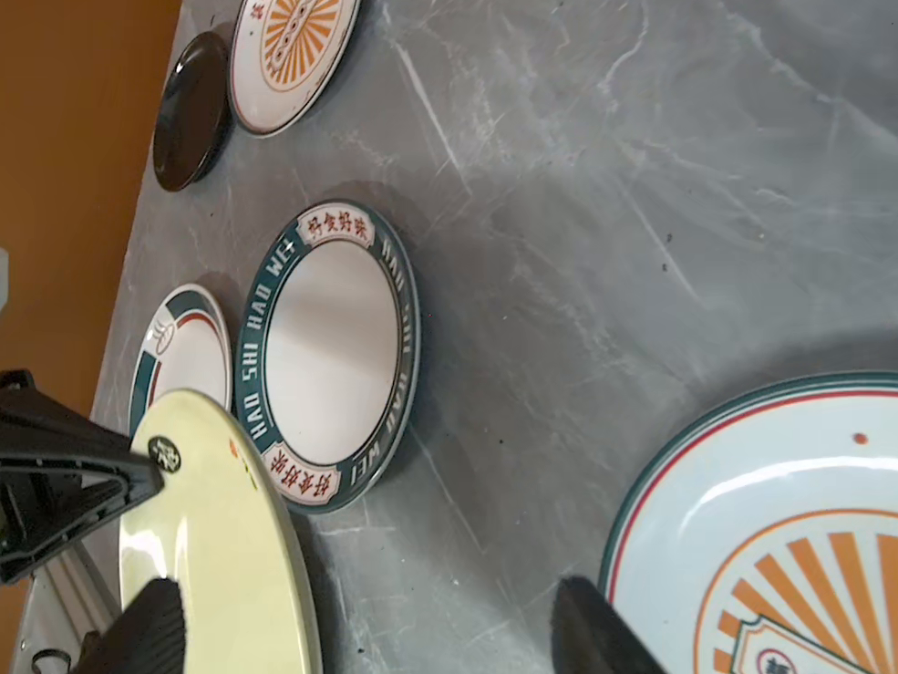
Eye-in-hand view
**Question:** How much lateral travel brings the tool tip in line with the green-rimmed white plate seen at (326, 360)? Write numbers in words.
**Answer:** left: one inch

**Question:** How far forward, along the gripper's axis, is the cream-yellow plate seen at (211, 535) from the tips of the jaws? Write numbers in words.
**Answer:** four inches

**Question:** In the approach direction, what's the distance between the fingertips and the green-rimmed white plate seen at (326, 360)? Write numbers in words.
**Answer:** eleven inches

